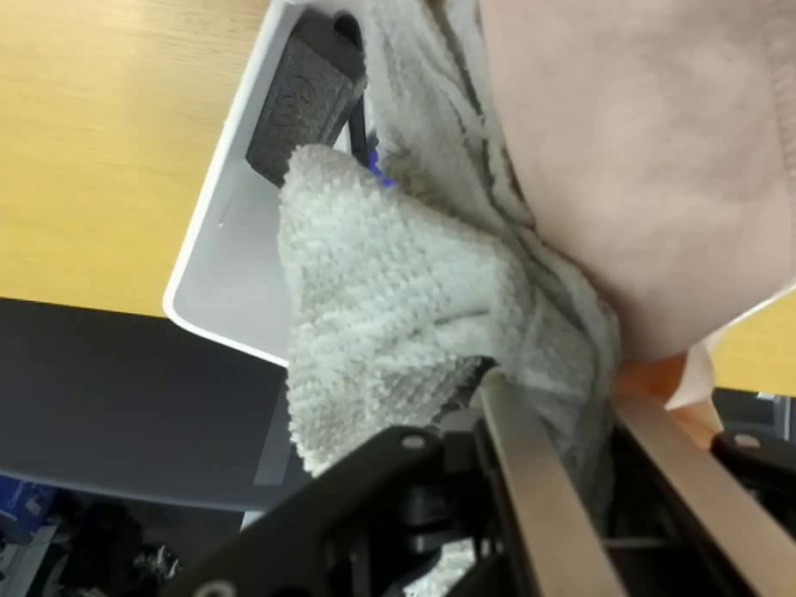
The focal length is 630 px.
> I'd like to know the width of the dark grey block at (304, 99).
2.1 in
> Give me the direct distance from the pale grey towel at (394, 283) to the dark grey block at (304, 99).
12.2 in
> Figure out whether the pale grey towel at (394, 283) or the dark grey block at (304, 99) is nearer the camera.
The pale grey towel
